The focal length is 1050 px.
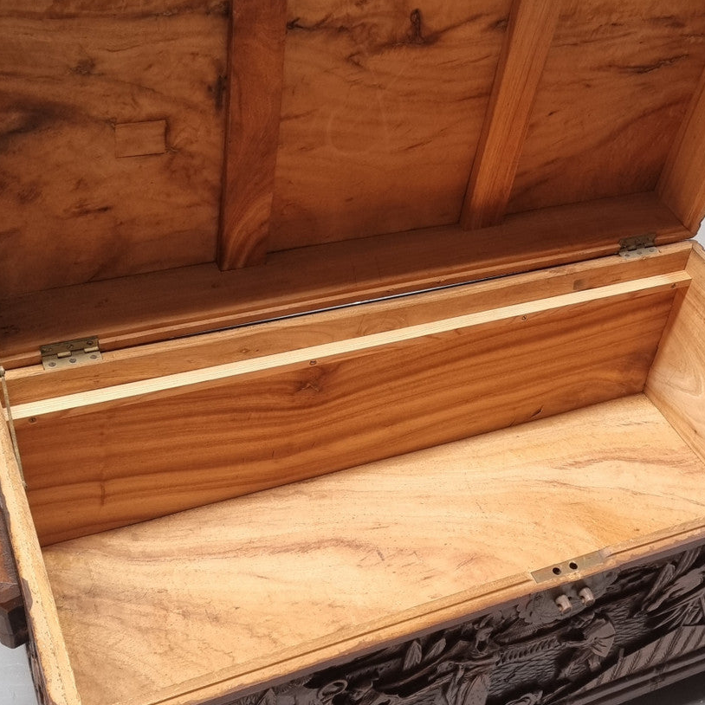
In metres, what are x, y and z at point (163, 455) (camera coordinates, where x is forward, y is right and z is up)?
(1.52, -0.27, -0.15)

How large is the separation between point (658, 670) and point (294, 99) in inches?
36.4

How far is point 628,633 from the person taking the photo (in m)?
1.34

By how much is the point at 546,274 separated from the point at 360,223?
31 cm

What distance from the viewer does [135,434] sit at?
4.80 feet

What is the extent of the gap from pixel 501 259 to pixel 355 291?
0.25 m

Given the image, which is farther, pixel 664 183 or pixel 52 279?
pixel 664 183

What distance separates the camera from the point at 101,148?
1263 millimetres

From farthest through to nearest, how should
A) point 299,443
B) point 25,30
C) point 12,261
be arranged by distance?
point 299,443
point 12,261
point 25,30

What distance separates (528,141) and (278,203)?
39 cm

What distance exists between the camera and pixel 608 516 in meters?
1.67

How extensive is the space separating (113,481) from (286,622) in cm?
31

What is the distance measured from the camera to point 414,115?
1.41 m

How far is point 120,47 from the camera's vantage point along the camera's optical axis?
1.18 metres

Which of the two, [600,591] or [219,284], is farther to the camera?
[219,284]

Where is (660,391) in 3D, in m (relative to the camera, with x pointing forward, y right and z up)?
(1.84, 0.55, -0.07)

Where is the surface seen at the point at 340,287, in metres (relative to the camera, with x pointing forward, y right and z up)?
(1.49, -0.02, 0.09)

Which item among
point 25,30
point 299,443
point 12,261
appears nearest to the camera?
point 25,30

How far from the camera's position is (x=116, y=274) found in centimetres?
141

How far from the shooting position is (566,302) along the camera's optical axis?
164 centimetres

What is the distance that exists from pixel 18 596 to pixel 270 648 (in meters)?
0.43

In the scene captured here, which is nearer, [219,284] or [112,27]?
[112,27]

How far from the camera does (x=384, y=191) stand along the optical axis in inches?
58.9
